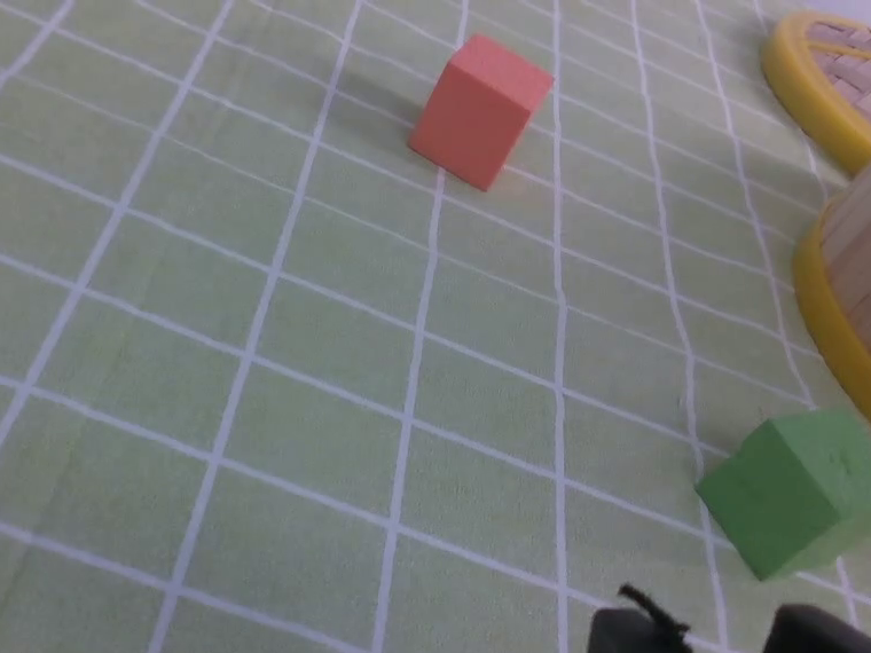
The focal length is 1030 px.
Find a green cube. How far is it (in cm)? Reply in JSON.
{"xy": [806, 490], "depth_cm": 29.6}
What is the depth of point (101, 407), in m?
0.27
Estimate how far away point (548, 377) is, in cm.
34.6
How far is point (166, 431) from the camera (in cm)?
27.3
